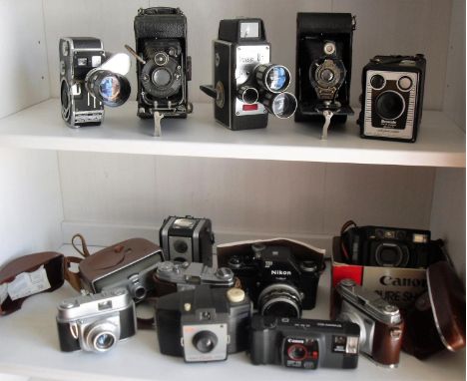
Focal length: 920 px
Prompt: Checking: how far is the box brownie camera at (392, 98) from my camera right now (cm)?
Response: The box brownie camera at (392, 98) sits about 118.6 cm away.

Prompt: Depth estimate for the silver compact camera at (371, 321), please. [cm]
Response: It's about 118.2 cm away.

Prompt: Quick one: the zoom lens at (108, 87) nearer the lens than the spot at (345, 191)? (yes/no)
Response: yes

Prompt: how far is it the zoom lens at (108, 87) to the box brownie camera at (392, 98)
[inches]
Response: Around 14.6 in.

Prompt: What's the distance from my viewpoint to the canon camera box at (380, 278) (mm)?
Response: Around 1260 mm.

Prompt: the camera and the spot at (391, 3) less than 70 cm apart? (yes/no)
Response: no

